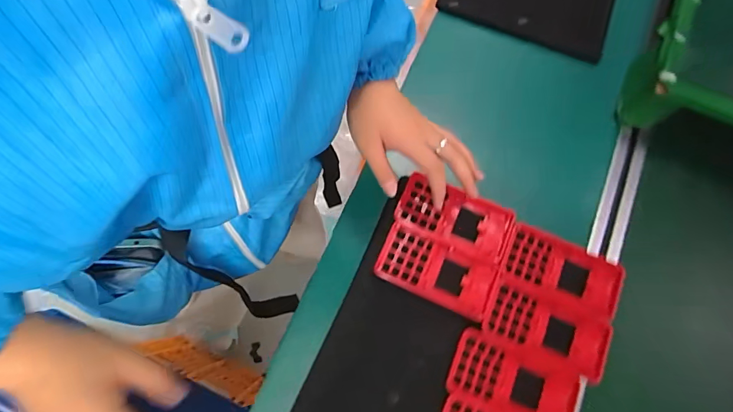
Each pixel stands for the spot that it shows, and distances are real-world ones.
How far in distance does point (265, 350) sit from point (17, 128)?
43.39 inches

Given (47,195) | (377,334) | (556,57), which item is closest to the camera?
(47,195)

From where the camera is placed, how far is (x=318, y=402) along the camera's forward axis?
16.35 inches

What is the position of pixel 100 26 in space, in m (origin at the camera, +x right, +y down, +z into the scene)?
(-0.086, -0.058, 0.125)

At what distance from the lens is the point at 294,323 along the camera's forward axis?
464 mm

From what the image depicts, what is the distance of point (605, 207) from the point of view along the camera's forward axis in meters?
0.506

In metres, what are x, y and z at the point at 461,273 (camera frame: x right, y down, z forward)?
(0.102, 0.073, 0.422)

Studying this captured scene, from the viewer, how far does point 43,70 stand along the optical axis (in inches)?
4.96

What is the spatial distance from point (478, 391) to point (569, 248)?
0.183 metres

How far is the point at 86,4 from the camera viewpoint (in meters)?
0.119

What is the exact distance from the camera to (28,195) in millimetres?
154

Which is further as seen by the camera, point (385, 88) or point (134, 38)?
point (385, 88)

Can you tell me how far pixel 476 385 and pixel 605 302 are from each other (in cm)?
15.7

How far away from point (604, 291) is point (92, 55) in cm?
45.9

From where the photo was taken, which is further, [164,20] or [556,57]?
[556,57]

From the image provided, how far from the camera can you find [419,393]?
38.8 cm

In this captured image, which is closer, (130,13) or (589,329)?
(130,13)

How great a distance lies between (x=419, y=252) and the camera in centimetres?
42.7

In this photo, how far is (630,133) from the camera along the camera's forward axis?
525 millimetres

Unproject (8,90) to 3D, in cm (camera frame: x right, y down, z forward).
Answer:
(-11.7, -3.8, 12.5)

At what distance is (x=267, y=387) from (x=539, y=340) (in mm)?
302

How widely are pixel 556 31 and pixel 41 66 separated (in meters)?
0.633

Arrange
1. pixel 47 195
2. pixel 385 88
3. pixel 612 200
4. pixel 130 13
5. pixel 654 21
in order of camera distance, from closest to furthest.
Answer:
1. pixel 130 13
2. pixel 47 195
3. pixel 385 88
4. pixel 612 200
5. pixel 654 21
